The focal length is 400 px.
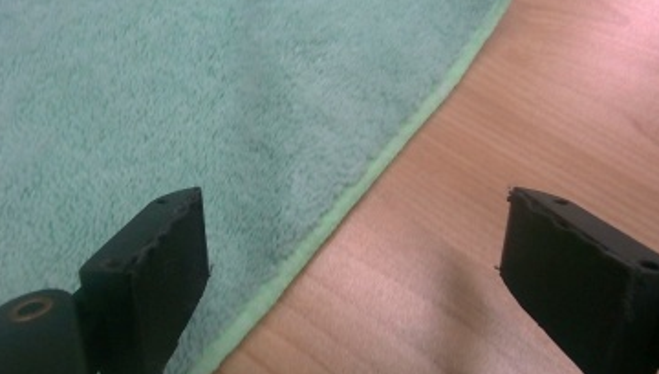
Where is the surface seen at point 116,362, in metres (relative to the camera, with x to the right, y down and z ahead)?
(-0.035, 0.029, 0.064)

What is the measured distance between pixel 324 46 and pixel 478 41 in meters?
0.062

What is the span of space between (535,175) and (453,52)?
58 millimetres

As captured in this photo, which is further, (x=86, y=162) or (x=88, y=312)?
(x=86, y=162)

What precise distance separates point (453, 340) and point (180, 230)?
0.262 ft

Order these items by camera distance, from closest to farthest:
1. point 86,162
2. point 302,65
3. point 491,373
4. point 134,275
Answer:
point 134,275, point 491,373, point 86,162, point 302,65

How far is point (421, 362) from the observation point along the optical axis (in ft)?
0.357

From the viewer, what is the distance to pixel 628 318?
0.205 feet

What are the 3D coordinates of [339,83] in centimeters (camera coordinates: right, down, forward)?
(0.4, -3.9, 15.1)

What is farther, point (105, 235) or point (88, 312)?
point (105, 235)

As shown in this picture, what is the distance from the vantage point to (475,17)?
6.59 inches

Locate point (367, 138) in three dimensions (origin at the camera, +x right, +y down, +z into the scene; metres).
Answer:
(0.013, -0.017, 0.140)

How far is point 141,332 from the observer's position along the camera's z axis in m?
0.063

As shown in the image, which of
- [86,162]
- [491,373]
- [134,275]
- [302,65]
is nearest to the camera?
[134,275]

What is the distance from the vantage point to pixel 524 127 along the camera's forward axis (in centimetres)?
14.3

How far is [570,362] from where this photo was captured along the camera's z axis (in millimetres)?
109

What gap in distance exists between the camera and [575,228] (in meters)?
0.073

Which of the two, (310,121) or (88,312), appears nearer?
(88,312)

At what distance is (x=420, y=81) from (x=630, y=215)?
0.270ft

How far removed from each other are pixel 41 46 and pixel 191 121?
7.7cm

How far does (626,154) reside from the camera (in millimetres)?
139

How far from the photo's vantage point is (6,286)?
11.5 cm
